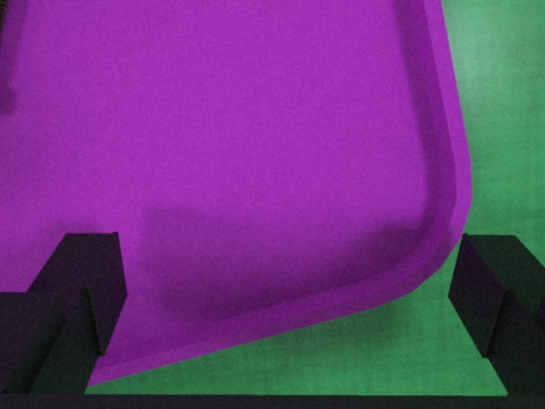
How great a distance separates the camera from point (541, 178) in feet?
0.553

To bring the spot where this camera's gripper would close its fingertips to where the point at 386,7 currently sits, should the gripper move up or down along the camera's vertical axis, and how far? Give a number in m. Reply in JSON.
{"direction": "up", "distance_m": 0.080}

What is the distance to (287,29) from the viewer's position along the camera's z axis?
150 mm

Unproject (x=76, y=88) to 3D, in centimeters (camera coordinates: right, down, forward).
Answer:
(-6.3, -3.7, 15.0)

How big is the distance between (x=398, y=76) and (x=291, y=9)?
40 mm

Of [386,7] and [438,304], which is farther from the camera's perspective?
[438,304]

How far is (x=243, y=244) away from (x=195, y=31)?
71 millimetres

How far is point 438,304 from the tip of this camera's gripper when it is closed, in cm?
7.1

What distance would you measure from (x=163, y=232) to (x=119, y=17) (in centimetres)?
7.0

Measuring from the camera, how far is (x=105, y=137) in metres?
0.153

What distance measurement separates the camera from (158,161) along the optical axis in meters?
0.156

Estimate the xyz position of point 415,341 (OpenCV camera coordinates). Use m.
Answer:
(0.054, 0.051, 0.179)

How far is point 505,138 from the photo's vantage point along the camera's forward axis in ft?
0.541

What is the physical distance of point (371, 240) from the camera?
6.56 inches

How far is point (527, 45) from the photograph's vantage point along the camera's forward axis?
0.159 m

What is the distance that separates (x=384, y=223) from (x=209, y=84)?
0.075 metres

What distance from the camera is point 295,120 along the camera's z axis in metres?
0.156

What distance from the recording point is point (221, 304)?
168 millimetres

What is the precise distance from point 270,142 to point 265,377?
0.088 metres

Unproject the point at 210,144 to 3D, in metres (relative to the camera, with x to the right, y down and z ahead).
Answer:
(-0.020, -0.020, 0.156)

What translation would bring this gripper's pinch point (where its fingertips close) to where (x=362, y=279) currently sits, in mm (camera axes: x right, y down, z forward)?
(27, 9, 31)
